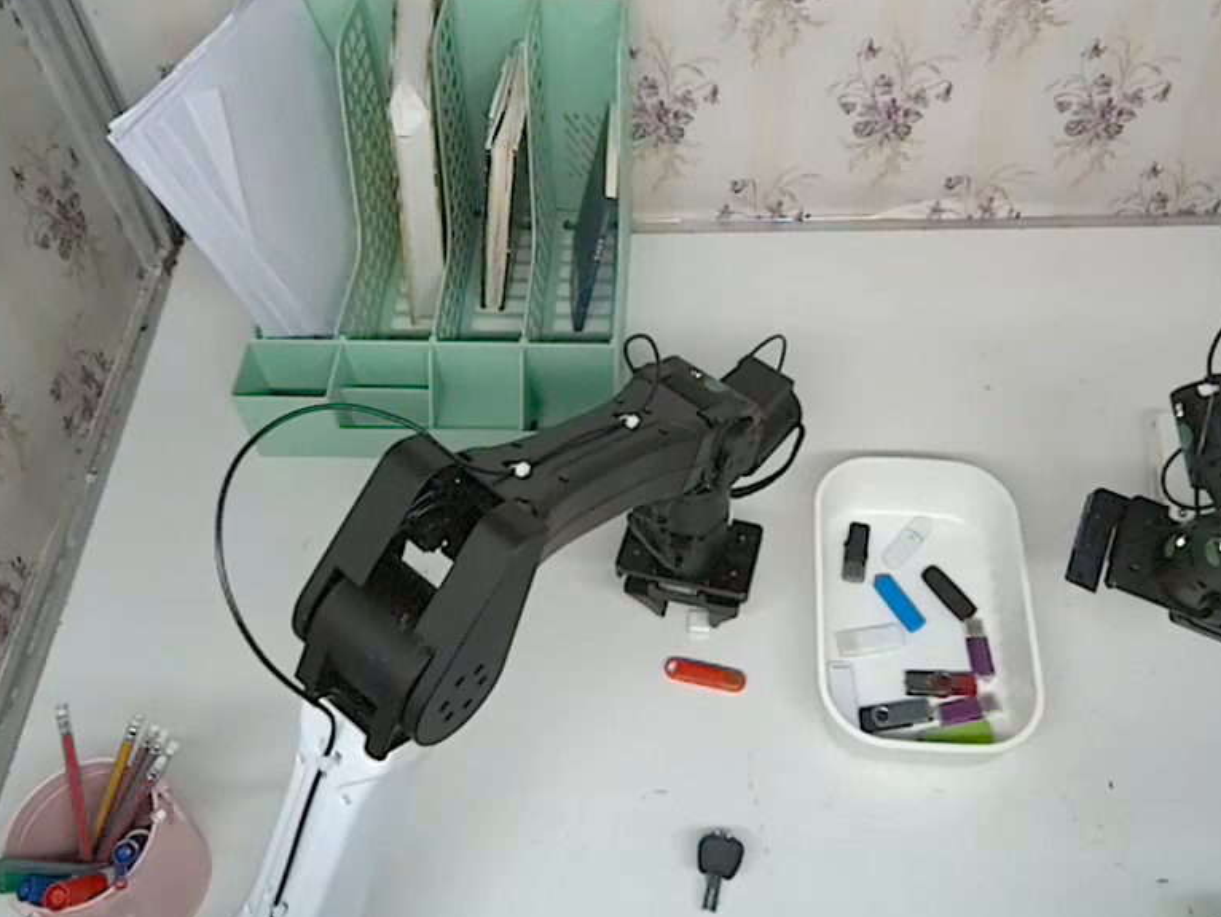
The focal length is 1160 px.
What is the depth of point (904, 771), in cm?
87.2
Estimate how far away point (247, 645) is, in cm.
51.1
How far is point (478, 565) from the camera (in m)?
0.550
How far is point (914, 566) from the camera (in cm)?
97.5
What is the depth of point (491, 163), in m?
1.010
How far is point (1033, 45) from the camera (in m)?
1.126
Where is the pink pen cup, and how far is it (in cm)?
(47, 836), 76.7 cm
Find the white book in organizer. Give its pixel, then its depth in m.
(412, 110), 0.940 m
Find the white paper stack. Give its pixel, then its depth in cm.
(243, 139), 96.5 cm
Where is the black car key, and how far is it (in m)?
(718, 855), 0.803 m
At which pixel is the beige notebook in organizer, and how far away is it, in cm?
(504, 203), 104.3 cm
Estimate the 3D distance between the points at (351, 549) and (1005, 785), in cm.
54.5
